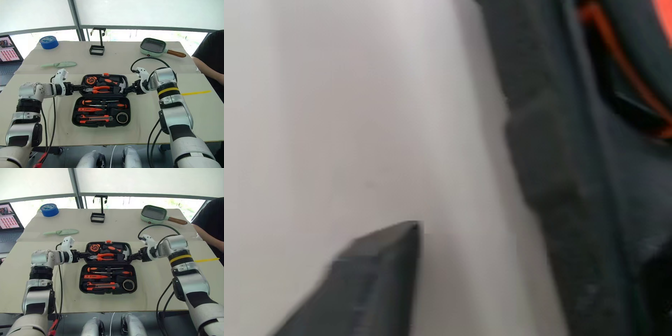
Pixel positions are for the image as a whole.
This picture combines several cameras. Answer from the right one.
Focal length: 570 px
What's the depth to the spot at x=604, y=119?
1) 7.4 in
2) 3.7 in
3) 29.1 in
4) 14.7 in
2
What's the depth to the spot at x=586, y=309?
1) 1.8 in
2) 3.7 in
2
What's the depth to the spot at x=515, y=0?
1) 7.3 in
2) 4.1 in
2
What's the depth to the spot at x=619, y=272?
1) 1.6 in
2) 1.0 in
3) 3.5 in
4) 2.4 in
3
